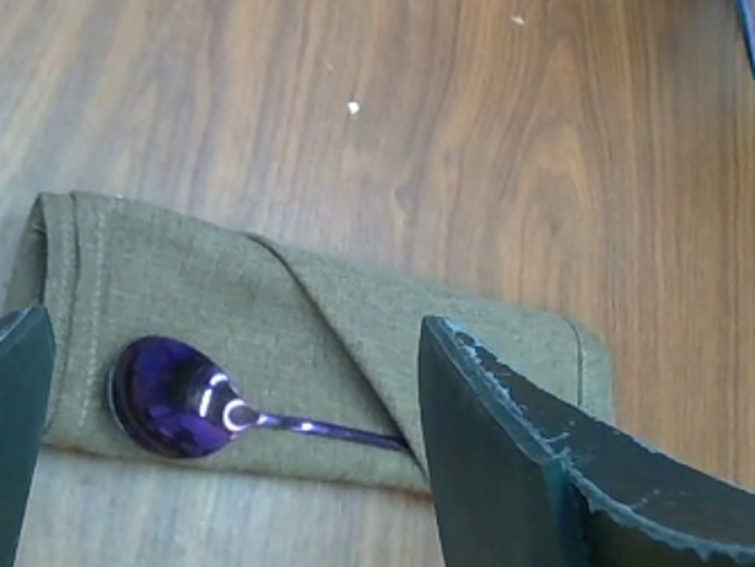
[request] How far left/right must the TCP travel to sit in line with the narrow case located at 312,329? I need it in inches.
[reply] 0.8 inches to the right.
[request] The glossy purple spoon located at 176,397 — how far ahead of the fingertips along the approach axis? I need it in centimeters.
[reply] 6.2 centimeters.
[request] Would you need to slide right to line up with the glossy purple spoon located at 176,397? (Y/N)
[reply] N.
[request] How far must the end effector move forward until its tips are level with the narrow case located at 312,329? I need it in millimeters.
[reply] 101 millimeters.
